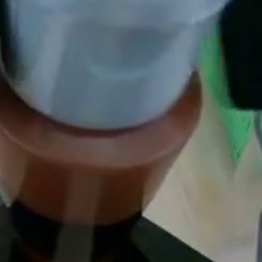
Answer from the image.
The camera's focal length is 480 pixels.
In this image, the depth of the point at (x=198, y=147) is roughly 31.2 cm.
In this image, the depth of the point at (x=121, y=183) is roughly 6.3 cm.
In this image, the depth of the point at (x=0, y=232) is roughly 8.4 cm.
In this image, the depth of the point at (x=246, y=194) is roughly 29.4 cm.
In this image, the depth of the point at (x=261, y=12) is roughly 7.3 cm.
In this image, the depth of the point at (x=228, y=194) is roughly 29.2 cm.
